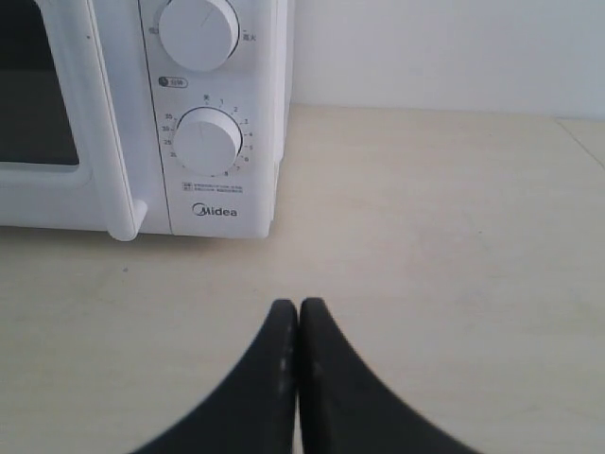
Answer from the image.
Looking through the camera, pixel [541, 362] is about 33 cm away.
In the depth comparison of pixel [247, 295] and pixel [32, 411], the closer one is pixel [32, 411].
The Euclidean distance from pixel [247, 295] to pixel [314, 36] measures 40 cm.
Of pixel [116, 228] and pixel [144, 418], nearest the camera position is pixel [144, 418].
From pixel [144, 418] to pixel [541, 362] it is 27 cm.
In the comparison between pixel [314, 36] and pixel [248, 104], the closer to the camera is pixel [248, 104].
